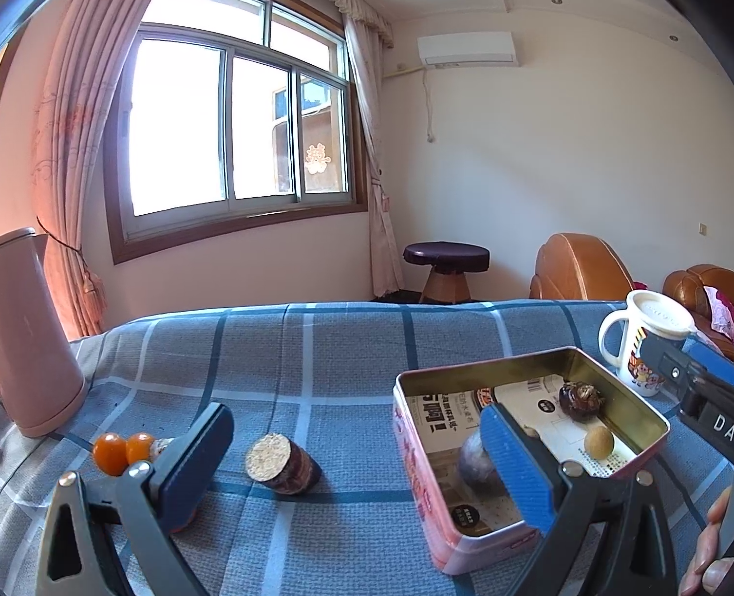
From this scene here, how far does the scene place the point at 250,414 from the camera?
0.798 feet

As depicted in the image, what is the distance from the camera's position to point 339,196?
6.859 ft

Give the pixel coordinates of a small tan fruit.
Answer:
(599,442)

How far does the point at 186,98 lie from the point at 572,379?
1617 mm

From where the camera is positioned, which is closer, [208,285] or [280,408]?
[280,408]

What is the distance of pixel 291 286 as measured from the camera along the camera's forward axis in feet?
5.494

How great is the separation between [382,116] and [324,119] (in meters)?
0.650

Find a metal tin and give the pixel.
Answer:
[646,417]

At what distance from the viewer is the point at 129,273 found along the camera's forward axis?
2.744 ft

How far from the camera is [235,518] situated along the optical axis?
0.462 ft

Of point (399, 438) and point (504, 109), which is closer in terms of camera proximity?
point (399, 438)

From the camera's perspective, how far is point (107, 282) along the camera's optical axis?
0.754 metres

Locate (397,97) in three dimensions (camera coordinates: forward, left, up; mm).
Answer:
(2160, -281, 1756)

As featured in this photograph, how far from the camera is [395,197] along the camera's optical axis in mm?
2469

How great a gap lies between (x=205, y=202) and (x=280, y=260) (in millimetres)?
534

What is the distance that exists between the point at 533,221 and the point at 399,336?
2245mm

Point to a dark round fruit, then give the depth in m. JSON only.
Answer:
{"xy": [471, 462], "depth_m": 0.153}

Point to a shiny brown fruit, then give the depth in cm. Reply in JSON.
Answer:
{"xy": [580, 399], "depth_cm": 20.6}

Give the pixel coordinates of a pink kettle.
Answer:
[23, 334]

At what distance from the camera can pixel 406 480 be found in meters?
0.181

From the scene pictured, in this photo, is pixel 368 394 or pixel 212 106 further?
pixel 212 106

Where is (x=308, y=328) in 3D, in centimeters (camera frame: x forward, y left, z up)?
(30.9, 6.2, -3.2)
